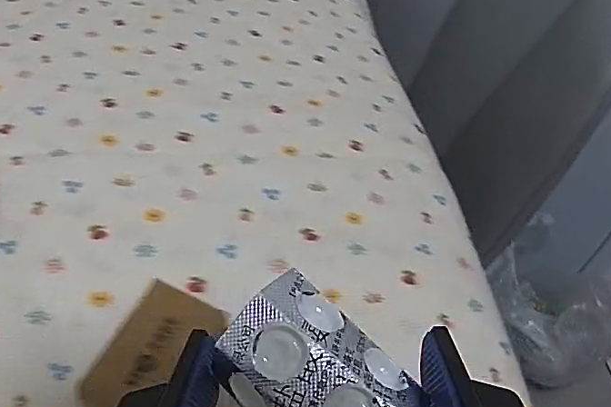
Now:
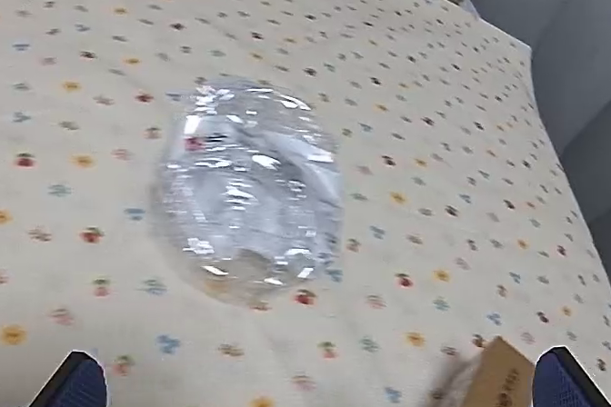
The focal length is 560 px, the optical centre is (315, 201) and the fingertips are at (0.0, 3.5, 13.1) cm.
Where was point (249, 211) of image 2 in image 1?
out of view
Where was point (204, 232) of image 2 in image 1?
out of view
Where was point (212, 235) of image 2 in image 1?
out of view
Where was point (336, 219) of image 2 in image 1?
out of view
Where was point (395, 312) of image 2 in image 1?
[80, 272]
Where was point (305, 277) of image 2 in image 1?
out of view
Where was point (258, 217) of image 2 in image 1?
out of view
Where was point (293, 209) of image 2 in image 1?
out of view
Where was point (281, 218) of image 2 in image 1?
out of view
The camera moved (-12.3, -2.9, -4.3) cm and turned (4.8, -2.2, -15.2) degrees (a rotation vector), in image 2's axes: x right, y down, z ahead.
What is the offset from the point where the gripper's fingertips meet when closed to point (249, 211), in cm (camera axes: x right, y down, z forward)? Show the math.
In image 1: out of view, so can't triangulate
Estimated depth ~ 21.6 cm
Right of the camera = (x - centre x) * depth / focal length = (249 - 315) * 21.6 / 560 = -2.5 cm
Down from the camera = (y - centre y) * depth / focal length = (211 - 201) * 21.6 / 560 = 0.4 cm
Offset = (right, down, depth) - fingertips = (-2.5, 0.4, 21.6) - (0.0, 3.5, 13.1) = (-2.5, -3.1, 8.5) cm
Between the fingers? no
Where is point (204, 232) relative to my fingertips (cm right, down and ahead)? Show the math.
In image 1: out of view, so can't triangulate
Estimated depth ~ 21.2 cm
Right of the camera = (x - centre x) * depth / focal length = (204 - 315) * 21.2 / 560 = -4.2 cm
Down from the camera = (y - centre y) * depth / focal length = (232 - 201) * 21.2 / 560 = 1.2 cm
Offset = (right, down, depth) - fingertips = (-4.2, 1.2, 21.2) - (0.0, 3.5, 13.1) = (-4.2, -2.3, 8.1) cm
Between the fingers? no
